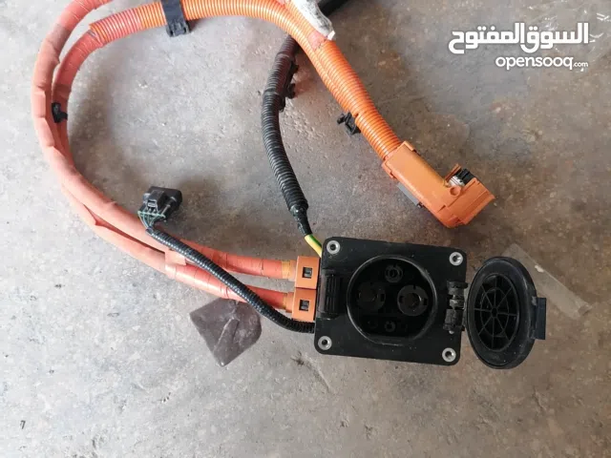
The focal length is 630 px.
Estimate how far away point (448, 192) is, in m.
0.578
